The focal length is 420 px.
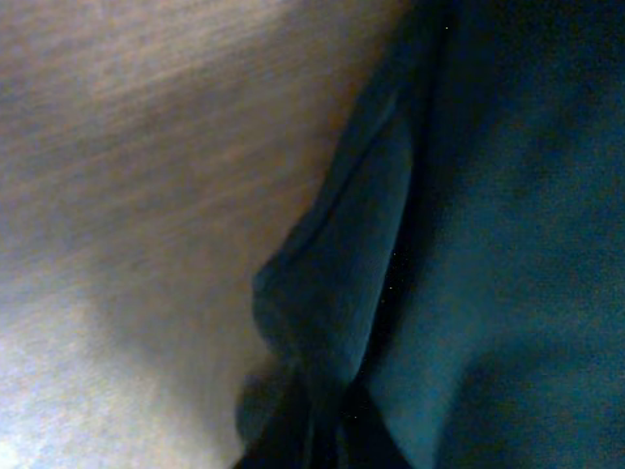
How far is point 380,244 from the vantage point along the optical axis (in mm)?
121

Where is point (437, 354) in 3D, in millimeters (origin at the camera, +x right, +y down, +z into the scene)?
(42, 41, 142)

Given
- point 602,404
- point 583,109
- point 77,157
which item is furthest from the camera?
point 602,404

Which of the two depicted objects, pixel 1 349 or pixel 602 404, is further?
pixel 602 404

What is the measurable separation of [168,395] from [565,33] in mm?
153

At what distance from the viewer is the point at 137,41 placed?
0.098 meters

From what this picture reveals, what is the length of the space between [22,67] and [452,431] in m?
0.172

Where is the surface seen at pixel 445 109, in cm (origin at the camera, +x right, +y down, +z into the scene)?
(3.7, -3.5, 11.7)

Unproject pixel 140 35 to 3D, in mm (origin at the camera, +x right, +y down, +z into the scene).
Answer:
(-40, -46, 98)

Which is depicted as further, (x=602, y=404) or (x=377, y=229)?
(x=602, y=404)

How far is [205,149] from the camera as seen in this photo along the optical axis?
0.109 meters

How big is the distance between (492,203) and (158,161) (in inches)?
3.75

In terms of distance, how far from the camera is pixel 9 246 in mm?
103

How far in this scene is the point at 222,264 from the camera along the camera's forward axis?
0.389 ft

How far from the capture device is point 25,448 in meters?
0.118

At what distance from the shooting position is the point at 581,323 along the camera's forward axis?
14.8 centimetres

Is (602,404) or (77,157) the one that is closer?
(77,157)

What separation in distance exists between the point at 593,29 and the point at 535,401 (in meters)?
0.129

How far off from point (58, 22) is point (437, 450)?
176mm

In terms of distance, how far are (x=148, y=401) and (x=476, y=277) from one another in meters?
0.107

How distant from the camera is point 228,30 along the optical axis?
103mm

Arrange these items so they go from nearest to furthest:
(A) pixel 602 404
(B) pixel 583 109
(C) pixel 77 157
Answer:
(C) pixel 77 157, (B) pixel 583 109, (A) pixel 602 404

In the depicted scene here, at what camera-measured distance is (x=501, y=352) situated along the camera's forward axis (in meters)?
0.147
